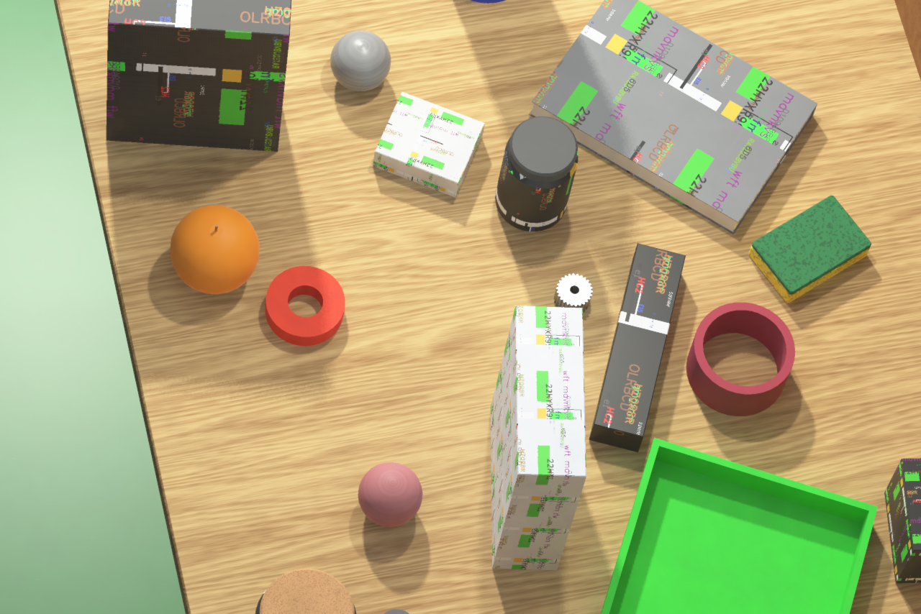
Query: Straight-line distance, the gear at (573, 292) to the box at (537, 438)? (Unit: meters)
Result: About 0.32 m.
Query: depth from camera for the gear at (573, 292)
(Unit: meters)
Result: I'd say 3.32 m.
Query: Determine whether the box at (537, 438) is located at a distance greater than 2 m from the camera.
Result: Yes.
Query: how far between the point at (638, 188) and the point at (237, 188)
(Unit: meters)
Result: It's about 0.37 m.
Query: Give me the depth of the point at (765, 164). (Unit: meters)
Result: Looks like 3.37 m.
Query: How much distance separates the camera from the point at (674, 78)? (Unit: meters)
Result: Estimated at 3.40 m.
